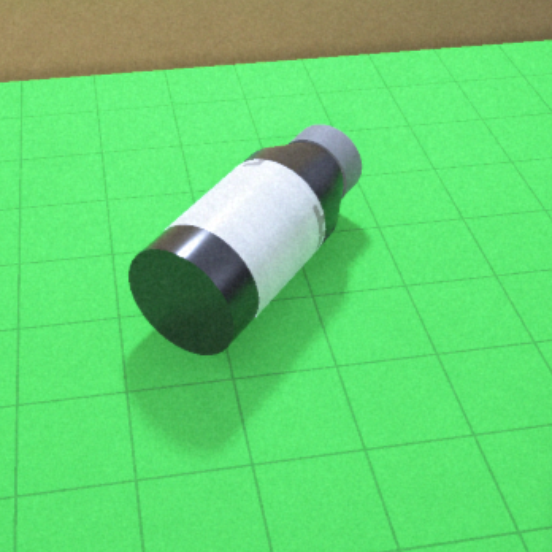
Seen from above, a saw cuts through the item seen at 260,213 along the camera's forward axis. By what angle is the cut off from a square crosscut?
59°
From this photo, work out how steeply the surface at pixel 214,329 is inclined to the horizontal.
90°
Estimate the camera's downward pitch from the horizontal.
41°
